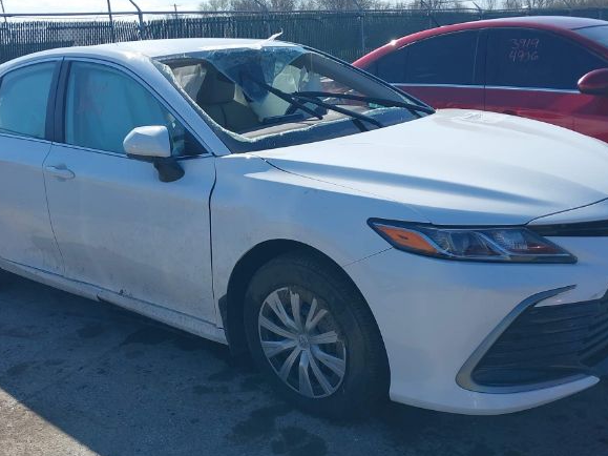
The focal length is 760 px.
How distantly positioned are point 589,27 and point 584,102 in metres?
0.80

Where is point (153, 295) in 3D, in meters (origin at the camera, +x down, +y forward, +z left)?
(0.36, 4.06, 0.81)

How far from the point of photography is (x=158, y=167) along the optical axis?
3.79 meters

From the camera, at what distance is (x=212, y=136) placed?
3.76 m

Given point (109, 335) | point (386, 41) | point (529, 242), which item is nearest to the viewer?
point (529, 242)

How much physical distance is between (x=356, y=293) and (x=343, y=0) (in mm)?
39242

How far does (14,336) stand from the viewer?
4759 mm

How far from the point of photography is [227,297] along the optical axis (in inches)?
144

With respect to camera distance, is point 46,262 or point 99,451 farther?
point 46,262

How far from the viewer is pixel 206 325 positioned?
3.85 m

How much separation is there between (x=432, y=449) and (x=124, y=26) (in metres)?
10.7

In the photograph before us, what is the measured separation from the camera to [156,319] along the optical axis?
4099 millimetres

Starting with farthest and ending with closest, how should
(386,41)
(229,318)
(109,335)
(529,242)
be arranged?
(386,41), (109,335), (229,318), (529,242)

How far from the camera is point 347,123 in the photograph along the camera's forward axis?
13.7 feet

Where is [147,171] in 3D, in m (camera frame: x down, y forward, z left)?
(-0.29, 3.91, 0.81)

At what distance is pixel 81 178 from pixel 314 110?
1.36 meters

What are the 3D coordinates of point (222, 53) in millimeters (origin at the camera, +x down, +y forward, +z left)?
(-1008, 4408, 474)

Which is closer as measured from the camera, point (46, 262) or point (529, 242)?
point (529, 242)

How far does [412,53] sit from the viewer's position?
23.4ft

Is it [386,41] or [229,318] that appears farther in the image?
[386,41]

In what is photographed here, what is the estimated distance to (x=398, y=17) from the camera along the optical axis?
18202 mm

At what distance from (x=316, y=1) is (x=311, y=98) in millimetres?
39957

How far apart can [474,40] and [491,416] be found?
4159mm
